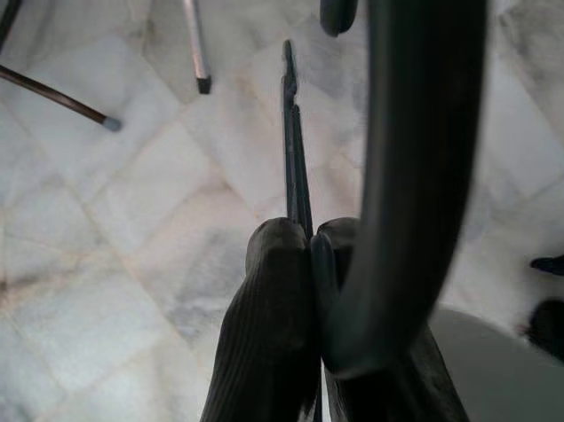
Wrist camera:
The spot at 532,197 or the spot at 330,228: which one is nearer the camera? Answer in JSON.
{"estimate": "spot at 330,228"}
Would you say the spot at 384,326 is behind the spot at 38,257, depth-wise, from the camera's view? Answer in JSON.
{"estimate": false}
So how far away from us is the spot at 76,177 in this picture? Report lengths in cm. No need to be exact. Answer in JSON.
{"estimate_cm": 70}
what is distance between the spot at 532,197 and the spot at 152,329
Report lengths in cm. No need to be exact. Answer in JSON.
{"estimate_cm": 70}
The spot at 152,329 and the spot at 427,350: which is further from the camera? Answer in JSON.
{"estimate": "spot at 152,329"}
